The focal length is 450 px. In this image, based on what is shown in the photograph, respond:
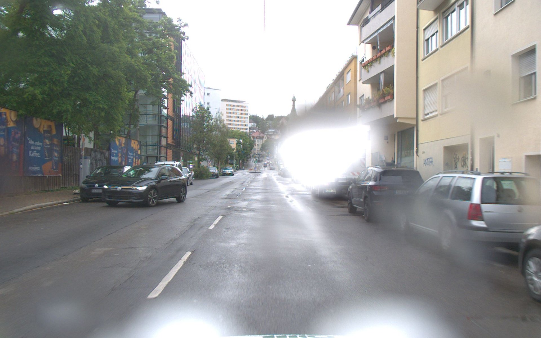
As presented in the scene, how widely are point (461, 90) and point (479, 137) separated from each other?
326 cm

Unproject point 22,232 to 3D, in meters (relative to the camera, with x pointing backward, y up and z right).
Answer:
(-10.01, -1.39, -5.56)

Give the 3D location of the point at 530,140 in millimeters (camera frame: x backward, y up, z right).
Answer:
(-13406, 719, 7543)

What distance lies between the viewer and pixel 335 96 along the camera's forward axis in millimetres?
71073

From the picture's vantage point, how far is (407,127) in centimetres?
2943

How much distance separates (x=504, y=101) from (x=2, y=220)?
15456mm

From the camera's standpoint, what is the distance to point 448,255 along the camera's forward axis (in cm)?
810

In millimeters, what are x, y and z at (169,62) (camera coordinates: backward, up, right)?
(-32402, 7040, -7536)

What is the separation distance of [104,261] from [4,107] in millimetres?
13590

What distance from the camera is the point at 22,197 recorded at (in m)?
18.0

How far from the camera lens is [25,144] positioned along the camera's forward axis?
19.5 m

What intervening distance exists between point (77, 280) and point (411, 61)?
82.3 ft

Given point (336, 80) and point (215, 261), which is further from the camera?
point (336, 80)

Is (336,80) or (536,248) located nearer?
(536,248)

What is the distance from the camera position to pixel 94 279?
20.3 ft

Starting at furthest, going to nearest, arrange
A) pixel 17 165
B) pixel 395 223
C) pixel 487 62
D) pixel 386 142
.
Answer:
pixel 386 142, pixel 17 165, pixel 487 62, pixel 395 223

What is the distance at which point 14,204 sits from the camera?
602 inches

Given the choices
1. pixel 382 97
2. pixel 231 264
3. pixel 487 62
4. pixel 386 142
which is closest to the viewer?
pixel 231 264

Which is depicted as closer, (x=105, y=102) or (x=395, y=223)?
(x=395, y=223)

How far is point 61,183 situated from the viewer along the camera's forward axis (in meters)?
23.0

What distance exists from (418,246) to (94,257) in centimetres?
601

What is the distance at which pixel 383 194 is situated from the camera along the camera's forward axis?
13.0m

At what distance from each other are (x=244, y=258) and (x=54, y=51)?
51.0 ft
